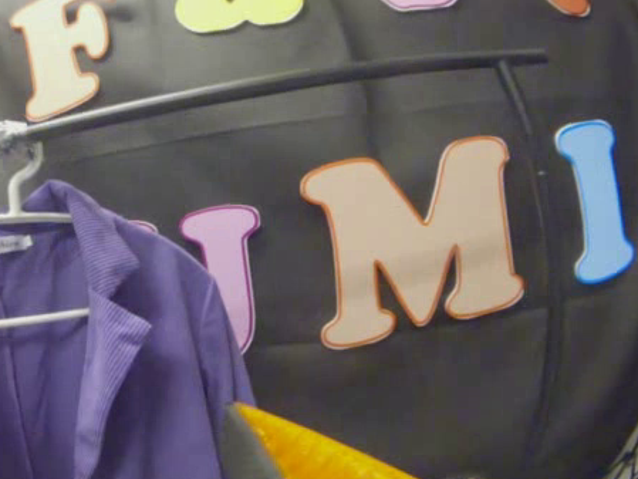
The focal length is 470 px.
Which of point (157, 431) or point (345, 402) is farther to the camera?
point (345, 402)

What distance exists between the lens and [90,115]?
0.332 m

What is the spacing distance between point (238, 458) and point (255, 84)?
322 millimetres

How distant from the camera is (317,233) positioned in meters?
0.704

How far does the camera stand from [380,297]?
0.706 meters

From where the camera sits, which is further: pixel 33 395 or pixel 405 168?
pixel 405 168

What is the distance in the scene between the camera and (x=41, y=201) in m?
0.338

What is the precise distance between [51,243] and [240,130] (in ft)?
1.427

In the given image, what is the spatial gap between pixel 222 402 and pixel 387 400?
1.165 feet

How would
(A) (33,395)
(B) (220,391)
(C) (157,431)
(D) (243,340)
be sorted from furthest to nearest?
(D) (243,340), (B) (220,391), (C) (157,431), (A) (33,395)

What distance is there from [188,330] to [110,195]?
41.3 centimetres

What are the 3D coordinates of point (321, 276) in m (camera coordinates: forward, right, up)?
(0.701, 0.006, -0.062)

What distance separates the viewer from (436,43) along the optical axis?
76.6cm

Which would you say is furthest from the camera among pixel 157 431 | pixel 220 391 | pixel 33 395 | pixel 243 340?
pixel 243 340

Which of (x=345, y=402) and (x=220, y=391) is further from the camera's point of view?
(x=345, y=402)

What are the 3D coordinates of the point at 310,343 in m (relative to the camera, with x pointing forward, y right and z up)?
(0.699, -0.005, -0.178)

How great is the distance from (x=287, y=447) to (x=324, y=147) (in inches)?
24.85

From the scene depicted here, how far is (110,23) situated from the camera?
73.4cm

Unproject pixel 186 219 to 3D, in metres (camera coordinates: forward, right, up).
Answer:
(0.698, -0.208, 0.036)

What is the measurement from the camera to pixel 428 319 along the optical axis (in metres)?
0.710

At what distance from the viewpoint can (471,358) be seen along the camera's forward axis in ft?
2.335

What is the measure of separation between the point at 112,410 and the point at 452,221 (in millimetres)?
572

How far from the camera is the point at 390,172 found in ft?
2.350
